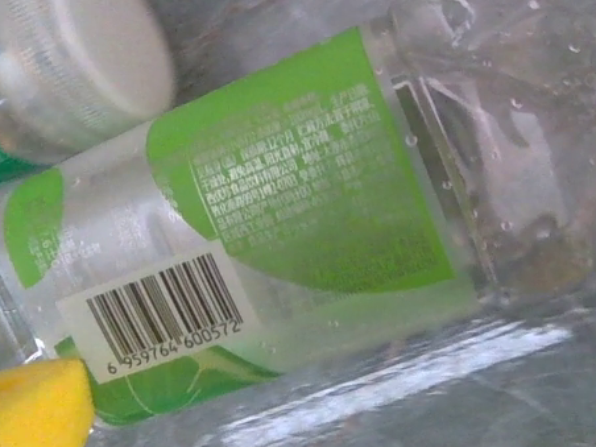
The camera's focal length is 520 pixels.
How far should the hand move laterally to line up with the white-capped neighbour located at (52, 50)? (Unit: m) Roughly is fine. Approximately 0.06 m to the left.
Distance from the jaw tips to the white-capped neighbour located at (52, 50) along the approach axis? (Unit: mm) Approximately 32 mm.
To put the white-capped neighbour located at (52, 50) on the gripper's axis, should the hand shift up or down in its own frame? Move the gripper up.
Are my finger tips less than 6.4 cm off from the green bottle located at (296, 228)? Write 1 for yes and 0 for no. 1
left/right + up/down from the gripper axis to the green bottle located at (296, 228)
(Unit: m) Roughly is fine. Go 0.01 m to the left and 0.03 m up.
